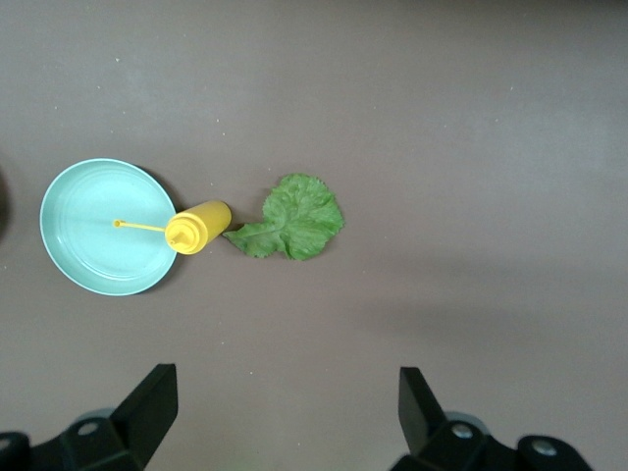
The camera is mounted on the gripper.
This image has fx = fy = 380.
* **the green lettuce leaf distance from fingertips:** 15.3in
